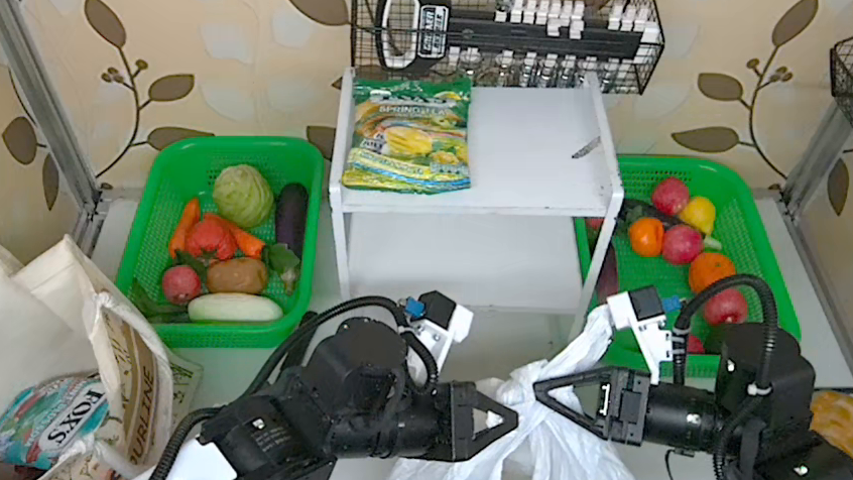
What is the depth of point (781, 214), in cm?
121.5
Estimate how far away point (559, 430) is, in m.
0.704
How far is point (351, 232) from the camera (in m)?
0.964
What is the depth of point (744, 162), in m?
1.191
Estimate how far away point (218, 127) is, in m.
1.140
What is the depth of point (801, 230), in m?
1.238
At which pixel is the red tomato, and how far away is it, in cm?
(212, 234), 108.5 cm
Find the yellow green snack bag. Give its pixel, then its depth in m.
(409, 136), 0.784 m
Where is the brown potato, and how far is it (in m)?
(226, 275), 1.045 m
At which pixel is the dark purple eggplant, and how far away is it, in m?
(291, 227), 1.123 m
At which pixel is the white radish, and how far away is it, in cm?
(210, 308), 103.4 cm
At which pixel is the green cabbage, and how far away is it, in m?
(243, 195), 1.104 m
